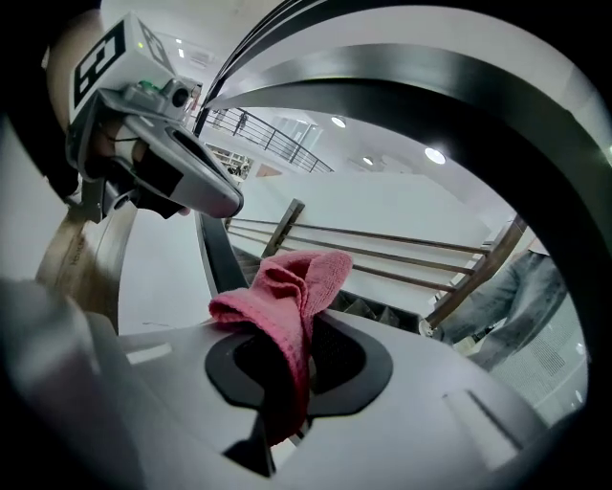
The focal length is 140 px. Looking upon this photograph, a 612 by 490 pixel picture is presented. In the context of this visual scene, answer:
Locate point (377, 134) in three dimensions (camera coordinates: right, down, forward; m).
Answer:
(2.657, -3.866, 4.317)

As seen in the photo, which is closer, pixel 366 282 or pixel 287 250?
pixel 366 282

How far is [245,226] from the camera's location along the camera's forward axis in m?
2.824

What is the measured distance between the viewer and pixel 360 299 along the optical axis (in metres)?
1.199

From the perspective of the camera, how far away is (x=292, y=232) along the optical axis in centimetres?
196.5

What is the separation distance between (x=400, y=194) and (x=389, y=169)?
4.844m

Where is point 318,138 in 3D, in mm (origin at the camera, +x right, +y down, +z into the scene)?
(576, -4169, 5247)

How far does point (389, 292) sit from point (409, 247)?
425mm

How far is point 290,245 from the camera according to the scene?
77.45 inches

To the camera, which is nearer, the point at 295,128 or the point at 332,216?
the point at 332,216

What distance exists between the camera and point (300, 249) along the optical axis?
1.835 metres

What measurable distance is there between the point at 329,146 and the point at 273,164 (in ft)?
9.287

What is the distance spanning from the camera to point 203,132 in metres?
2.863

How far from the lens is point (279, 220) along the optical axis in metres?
2.164

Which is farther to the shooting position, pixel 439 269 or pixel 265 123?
pixel 265 123

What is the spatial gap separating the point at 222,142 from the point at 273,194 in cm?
291.3

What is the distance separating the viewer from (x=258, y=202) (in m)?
2.625
